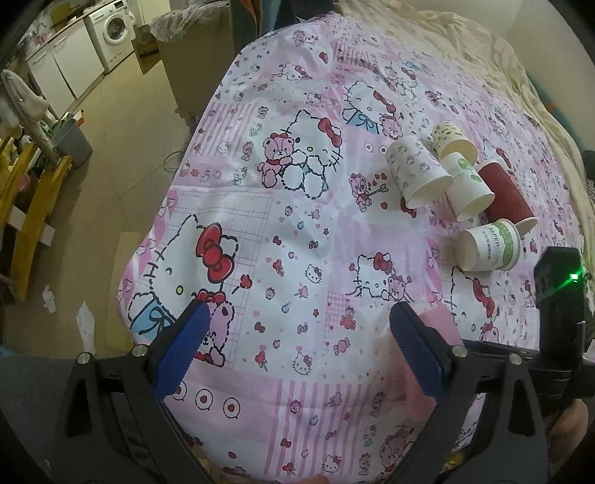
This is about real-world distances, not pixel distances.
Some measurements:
Based on this photo, what's the distance between pixel column 200, row 216 and pixel column 402, row 226? Roughly is fine.
0.23 meters
Based on this photo, what's the distance between pixel column 200, row 172 and pixel column 311, row 69? Roughly is fine.
0.28 meters
Based on this photo, what's the distance between pixel column 322, row 279 and pixel column 343, row 58? Roughly is fine.
0.46 meters
For this image, determine the depth of pixel column 402, row 226. Roughly is fine.
0.25 meters
